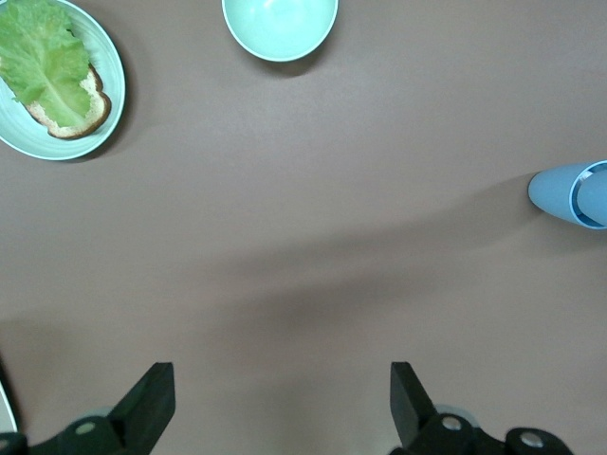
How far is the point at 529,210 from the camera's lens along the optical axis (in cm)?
51.5

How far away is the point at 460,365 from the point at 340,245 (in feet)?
0.87

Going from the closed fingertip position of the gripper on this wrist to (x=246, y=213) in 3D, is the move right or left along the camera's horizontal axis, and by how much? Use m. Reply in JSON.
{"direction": "left", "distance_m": 0.074}

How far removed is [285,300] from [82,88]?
0.39 m

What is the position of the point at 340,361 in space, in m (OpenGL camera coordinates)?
(0.051, -0.199, -0.560)

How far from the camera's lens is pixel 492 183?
19.97 inches

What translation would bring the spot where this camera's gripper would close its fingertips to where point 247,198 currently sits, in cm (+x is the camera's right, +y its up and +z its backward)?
(-7.2, 10.8, -34.8)

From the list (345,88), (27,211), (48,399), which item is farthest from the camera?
(48,399)

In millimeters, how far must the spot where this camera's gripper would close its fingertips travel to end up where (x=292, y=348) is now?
409

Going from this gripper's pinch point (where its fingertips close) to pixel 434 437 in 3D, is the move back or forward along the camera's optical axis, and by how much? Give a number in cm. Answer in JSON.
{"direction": "back", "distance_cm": 6.6}

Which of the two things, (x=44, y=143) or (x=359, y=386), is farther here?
(x=359, y=386)

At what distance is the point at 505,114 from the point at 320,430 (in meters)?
0.55

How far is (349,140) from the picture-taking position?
49.6cm

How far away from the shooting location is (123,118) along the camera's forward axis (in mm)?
491

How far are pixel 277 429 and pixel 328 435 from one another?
83 millimetres

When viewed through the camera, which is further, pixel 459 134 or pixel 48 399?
pixel 48 399

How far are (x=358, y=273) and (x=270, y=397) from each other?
243mm

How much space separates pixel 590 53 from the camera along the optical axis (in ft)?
1.56

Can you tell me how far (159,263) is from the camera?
20.90 inches

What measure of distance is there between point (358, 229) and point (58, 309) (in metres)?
0.46

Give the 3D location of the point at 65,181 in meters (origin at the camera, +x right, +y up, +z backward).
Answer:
(-0.335, 0.070, -0.508)

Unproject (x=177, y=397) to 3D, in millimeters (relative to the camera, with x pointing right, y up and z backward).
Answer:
(-202, -261, -574)

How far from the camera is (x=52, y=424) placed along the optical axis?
0.58 meters

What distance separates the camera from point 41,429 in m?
0.59

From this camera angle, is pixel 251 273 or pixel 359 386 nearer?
pixel 251 273

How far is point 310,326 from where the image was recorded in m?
0.55

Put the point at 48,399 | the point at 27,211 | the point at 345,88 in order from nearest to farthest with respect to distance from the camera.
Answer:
the point at 345,88
the point at 27,211
the point at 48,399
